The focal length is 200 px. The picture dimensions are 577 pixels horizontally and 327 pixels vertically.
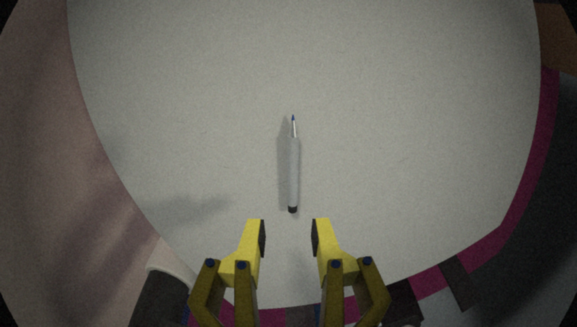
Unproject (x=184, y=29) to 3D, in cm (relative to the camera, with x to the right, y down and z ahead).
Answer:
(-7.5, -9.6, 10.4)

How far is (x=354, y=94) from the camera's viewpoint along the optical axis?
5.22 inches

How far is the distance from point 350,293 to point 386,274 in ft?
0.245

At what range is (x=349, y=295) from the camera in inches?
11.42

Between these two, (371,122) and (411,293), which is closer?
(371,122)

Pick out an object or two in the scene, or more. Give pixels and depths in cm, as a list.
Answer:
- pen (292, 166): 15.0 cm

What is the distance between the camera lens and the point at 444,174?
17.0 cm

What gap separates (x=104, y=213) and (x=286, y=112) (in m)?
0.540

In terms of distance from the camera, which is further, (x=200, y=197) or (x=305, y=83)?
(x=200, y=197)

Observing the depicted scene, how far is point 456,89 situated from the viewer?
0.126 metres

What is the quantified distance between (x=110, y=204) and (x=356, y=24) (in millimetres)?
620

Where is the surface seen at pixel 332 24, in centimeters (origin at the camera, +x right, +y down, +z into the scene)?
(3.0, -9.4, 10.9)

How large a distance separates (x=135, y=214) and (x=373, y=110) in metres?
0.638

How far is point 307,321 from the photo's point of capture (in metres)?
1.389

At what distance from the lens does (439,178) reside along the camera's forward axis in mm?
172

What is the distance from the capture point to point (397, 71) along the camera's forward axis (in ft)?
0.403

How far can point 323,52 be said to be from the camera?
0.118 meters
